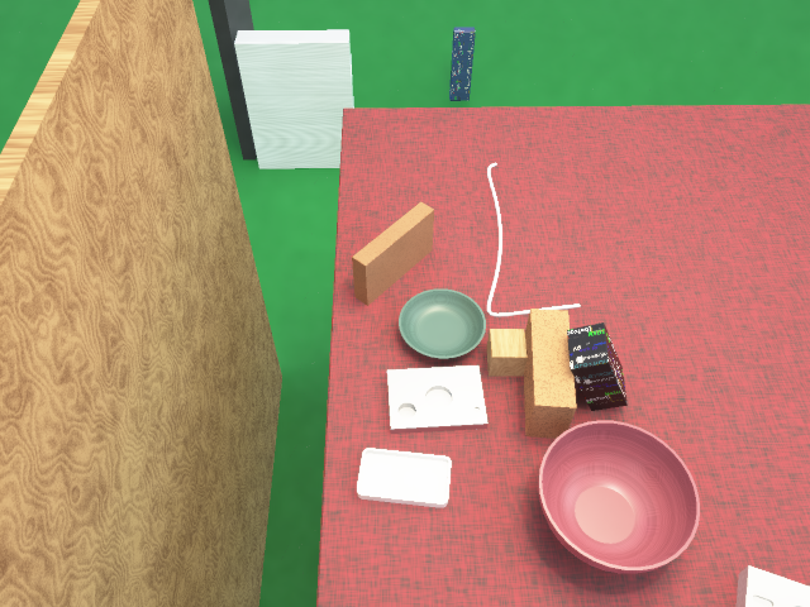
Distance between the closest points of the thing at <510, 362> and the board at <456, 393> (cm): 1
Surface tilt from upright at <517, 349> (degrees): 90
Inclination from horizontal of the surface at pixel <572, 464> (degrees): 50
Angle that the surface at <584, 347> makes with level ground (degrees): 26
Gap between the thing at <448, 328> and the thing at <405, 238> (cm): 4
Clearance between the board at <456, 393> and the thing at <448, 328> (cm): 1
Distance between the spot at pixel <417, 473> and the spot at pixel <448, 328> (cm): 20
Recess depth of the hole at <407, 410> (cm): 1
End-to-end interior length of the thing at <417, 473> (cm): 9
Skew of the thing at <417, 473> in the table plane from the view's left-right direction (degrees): 7
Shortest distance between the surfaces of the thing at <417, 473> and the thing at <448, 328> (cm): 12
